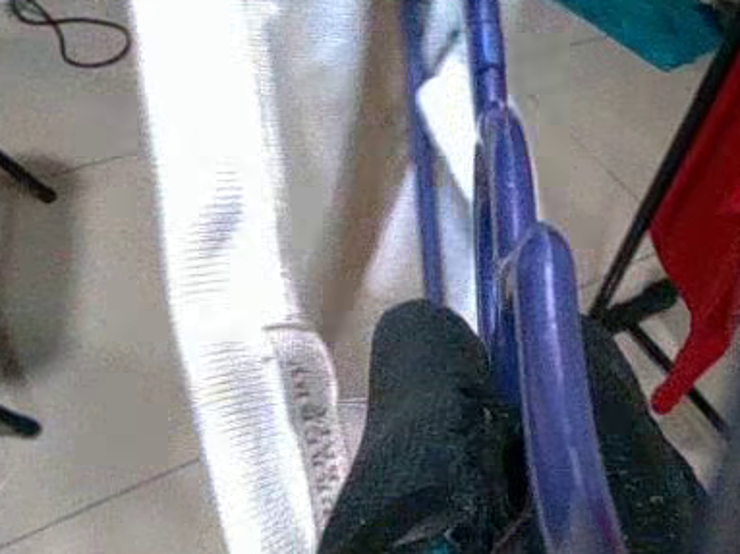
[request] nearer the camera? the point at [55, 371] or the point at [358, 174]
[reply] the point at [358, 174]
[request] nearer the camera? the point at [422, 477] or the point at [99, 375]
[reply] the point at [422, 477]
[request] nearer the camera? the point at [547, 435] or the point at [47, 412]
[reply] the point at [547, 435]
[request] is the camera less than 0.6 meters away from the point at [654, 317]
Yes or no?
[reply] no
